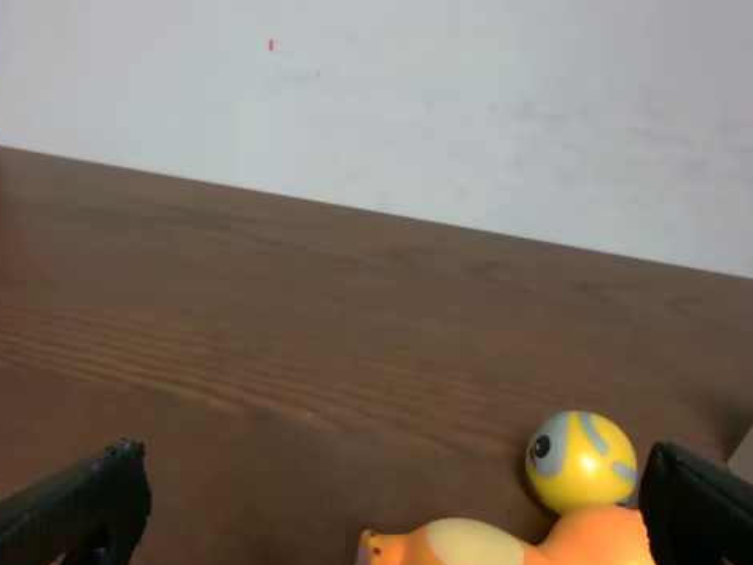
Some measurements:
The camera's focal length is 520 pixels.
State the position of the orange toy relative to the fingertips of the gripper as x, y, z values in inches, with the camera axes being x right, y down, z forward.
Answer:
(3.5, 2.8, 4.7)
Estimate the ball's position minus the fingertip point, component-wise along the camera axes x right, y down, z forward, in inches.
Answer:
(3.9, 2.0, 6.6)
